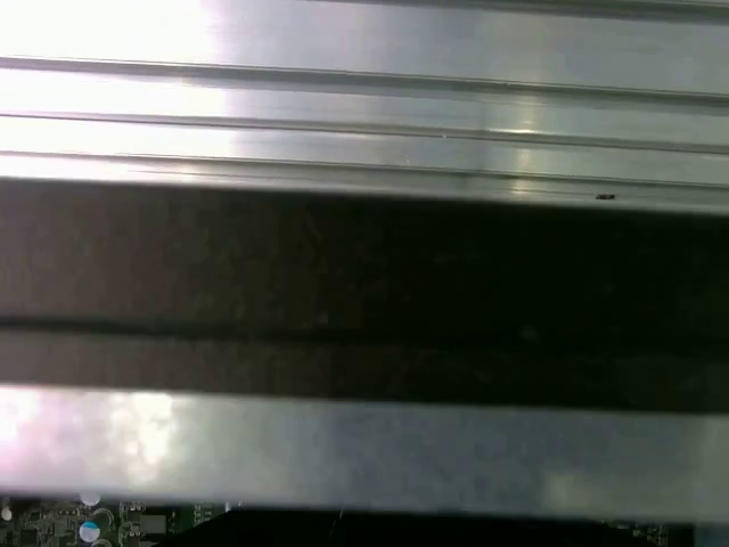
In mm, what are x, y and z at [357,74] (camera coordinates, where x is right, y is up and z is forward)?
(-2, 89, 196)

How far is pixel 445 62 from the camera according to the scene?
0.195 meters

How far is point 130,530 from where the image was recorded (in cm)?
17.5

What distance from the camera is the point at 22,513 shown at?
0.172 m

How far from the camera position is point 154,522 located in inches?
6.74

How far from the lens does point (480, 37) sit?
7.67 inches

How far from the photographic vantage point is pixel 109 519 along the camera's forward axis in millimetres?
175

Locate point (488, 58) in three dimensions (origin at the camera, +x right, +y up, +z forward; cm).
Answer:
(5.5, 9.6, 19.5)

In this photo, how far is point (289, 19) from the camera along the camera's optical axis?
0.633 feet

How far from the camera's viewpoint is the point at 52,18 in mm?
191

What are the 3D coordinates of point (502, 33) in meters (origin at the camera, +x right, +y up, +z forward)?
(0.061, 0.106, 0.195)

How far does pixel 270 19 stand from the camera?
19.3 cm
